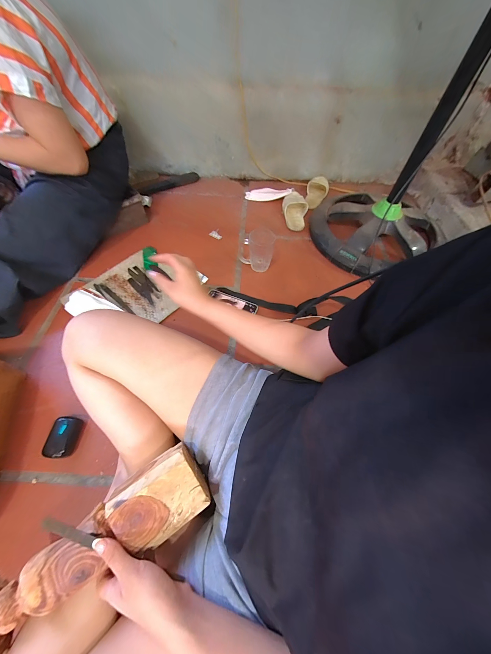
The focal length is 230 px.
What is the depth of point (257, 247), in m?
0.683
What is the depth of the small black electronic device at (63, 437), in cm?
48.5
